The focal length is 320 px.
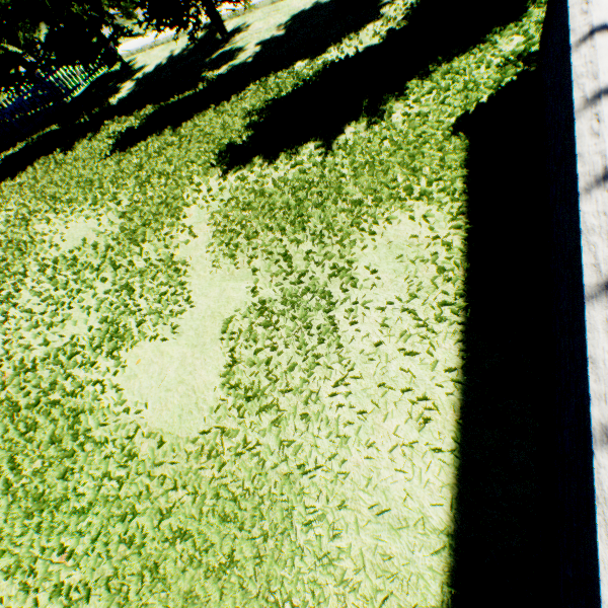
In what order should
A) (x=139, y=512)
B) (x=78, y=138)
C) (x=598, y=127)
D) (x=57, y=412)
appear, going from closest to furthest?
(x=598, y=127) → (x=139, y=512) → (x=57, y=412) → (x=78, y=138)

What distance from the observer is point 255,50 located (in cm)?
1058

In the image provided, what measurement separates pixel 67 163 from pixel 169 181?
216 inches

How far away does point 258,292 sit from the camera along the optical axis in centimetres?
425

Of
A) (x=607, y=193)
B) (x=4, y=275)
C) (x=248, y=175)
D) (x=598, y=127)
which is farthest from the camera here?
(x=4, y=275)

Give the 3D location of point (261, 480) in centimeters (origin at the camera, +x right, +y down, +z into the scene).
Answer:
(-38, 161, 295)

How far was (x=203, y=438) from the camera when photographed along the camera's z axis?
340 cm

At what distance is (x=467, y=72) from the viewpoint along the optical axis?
17.4ft

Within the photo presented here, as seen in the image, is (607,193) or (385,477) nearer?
(607,193)

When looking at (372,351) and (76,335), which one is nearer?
(372,351)

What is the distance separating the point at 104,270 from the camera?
19.1 feet

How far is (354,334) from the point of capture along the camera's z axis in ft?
11.2

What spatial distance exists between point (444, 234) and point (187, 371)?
11.3 ft

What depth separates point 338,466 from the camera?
2776mm

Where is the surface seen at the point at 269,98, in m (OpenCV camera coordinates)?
(-0.81, -4.83, 7.68)

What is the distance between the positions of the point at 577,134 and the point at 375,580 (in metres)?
3.60

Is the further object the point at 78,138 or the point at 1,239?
the point at 78,138

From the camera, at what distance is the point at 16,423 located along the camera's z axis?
4487mm

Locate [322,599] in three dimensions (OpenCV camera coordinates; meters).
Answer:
(0.14, 2.17, 2.37)

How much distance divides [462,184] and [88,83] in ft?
60.9

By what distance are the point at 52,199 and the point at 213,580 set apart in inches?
363

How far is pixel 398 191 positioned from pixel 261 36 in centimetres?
1026

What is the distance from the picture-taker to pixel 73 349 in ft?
16.1
